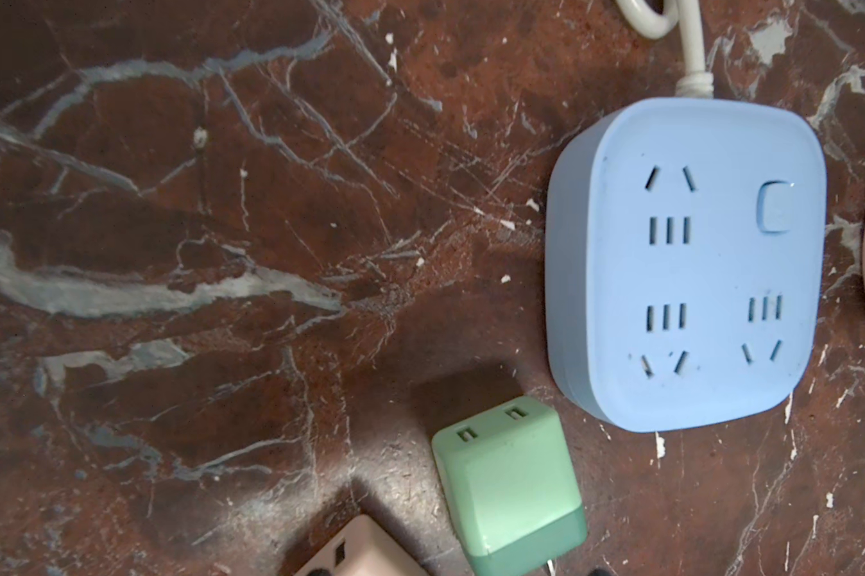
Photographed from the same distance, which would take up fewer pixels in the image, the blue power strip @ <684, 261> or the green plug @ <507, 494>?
the green plug
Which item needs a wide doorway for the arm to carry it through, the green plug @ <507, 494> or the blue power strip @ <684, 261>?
the blue power strip
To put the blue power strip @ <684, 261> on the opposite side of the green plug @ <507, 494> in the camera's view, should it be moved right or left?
left
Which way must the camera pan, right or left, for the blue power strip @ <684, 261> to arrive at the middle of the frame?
right
